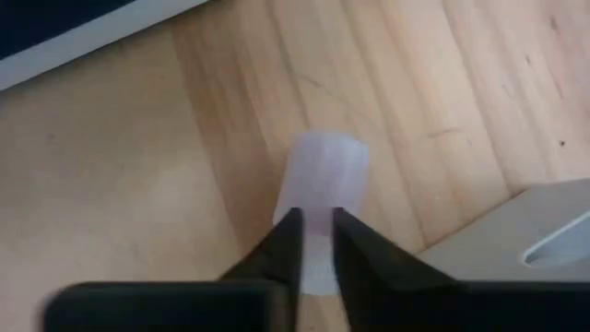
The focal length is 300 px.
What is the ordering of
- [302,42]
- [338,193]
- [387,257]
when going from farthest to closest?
[302,42], [338,193], [387,257]

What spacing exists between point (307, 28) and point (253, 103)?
1.76 inches

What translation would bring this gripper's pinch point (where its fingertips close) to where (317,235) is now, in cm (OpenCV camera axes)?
(-0.1, 0.7, 0.2)

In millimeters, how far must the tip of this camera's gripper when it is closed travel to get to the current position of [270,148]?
42

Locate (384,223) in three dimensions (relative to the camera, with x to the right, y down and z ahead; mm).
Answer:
(43, 26, 140)

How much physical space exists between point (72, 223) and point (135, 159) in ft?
0.12

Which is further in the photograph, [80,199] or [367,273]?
[80,199]

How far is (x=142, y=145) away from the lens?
4.95 inches

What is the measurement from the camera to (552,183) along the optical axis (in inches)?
6.02

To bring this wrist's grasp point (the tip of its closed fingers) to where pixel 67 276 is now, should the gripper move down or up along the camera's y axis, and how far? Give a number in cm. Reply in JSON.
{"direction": "down", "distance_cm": 2.5}

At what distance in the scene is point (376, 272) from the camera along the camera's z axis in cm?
6.3

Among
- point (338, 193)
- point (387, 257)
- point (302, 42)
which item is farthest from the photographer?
point (302, 42)

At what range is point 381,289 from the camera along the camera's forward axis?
0.06m

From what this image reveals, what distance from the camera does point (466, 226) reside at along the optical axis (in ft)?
0.48

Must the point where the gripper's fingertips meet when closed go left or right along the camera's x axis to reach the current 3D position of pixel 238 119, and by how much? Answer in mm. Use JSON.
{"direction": "left", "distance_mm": 35}

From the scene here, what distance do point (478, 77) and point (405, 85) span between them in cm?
4.1

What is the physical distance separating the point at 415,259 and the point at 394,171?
8.0cm

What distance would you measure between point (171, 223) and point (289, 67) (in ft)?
0.28

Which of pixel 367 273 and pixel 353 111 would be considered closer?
pixel 367 273

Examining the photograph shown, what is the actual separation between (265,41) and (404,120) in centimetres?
7.5

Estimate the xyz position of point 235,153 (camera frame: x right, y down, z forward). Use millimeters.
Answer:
(-25, -6, 132)

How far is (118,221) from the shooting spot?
0.12 meters

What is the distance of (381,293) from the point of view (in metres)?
0.06

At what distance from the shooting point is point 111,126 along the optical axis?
0.405ft

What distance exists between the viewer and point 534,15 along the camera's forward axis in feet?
0.51

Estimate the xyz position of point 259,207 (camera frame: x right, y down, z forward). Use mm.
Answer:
(-15, 18, 131)
